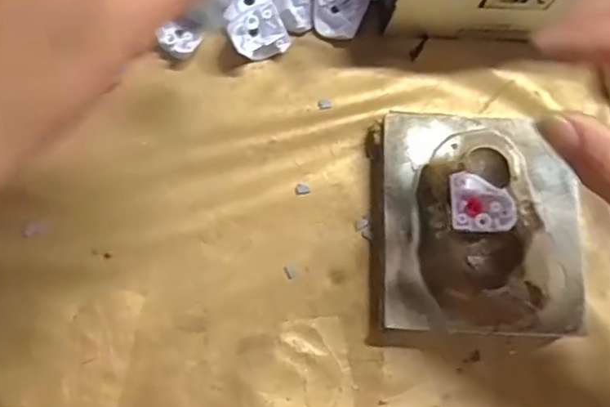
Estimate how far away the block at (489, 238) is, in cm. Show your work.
Opposite edges: (475, 118), (477, 334)
True span ≈ 11.7 cm
Span in the image = √((477 − 475)² + (334 − 118)²) = 216 px
Focal length ≈ 600 px
Distance = focal length × true span ÷ span in the image = 600 × 11.7 ÷ 216 = 32.5 cm
